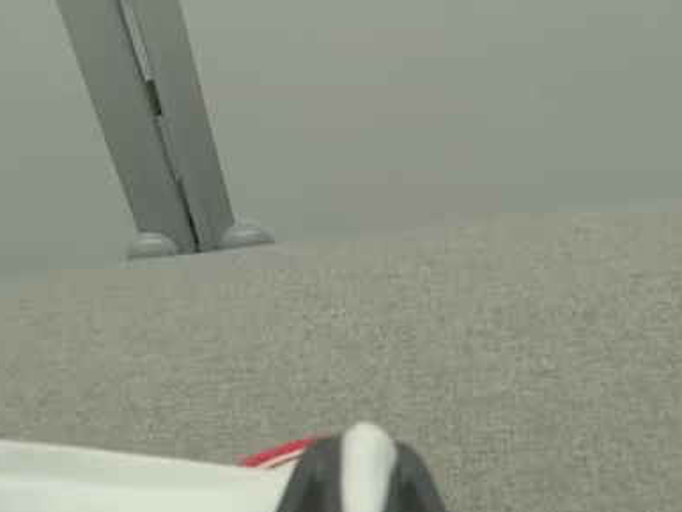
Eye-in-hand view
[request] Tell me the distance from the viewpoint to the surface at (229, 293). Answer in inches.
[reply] About 12.6 in.
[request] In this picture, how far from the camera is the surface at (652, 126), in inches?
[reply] The surface at (652, 126) sits about 24.2 in away.
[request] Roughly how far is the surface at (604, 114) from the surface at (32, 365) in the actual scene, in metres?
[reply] 0.444 m or so.
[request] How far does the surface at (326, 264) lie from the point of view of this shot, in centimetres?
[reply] 33.7 cm or so.
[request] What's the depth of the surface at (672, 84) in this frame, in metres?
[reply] 0.600 m from the camera.
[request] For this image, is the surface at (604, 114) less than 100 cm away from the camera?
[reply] Yes.
